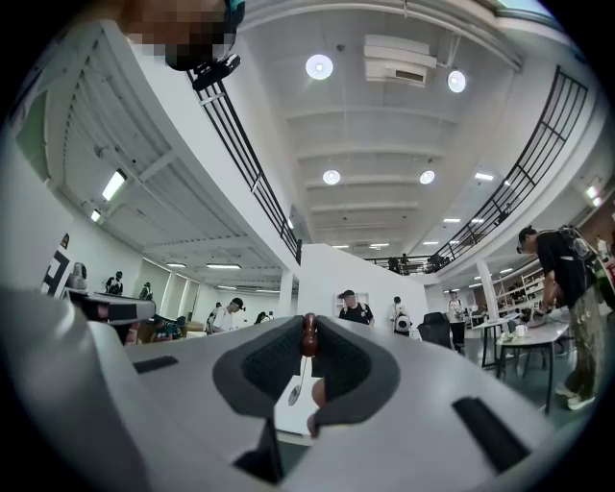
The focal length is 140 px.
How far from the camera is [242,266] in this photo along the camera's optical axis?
4.904 m

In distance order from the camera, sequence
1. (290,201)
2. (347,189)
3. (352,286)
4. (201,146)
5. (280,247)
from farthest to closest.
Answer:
(347,189) → (290,201) → (352,286) → (280,247) → (201,146)

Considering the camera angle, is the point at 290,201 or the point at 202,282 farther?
the point at 202,282

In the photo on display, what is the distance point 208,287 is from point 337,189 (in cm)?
899.3

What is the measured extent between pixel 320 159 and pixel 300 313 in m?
5.842

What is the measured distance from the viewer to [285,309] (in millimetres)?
3632

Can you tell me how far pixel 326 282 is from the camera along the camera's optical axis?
473.3cm

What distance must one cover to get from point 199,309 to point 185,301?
87.3cm

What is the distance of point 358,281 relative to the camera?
14.934ft

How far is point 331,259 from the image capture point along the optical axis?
201.65 inches

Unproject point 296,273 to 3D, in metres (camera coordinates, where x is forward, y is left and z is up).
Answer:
(4.682, 0.425, -0.907)

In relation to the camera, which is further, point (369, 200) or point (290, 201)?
point (369, 200)

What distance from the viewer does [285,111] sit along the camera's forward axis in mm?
3687

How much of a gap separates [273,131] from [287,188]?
2.020m

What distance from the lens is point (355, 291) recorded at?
4391 mm

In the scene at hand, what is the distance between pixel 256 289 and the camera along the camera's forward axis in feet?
23.382

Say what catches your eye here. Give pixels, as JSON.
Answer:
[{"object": "spoon", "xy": [307, 337]}]

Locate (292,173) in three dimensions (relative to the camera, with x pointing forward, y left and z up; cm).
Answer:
(480.6, 59.5, 255.3)
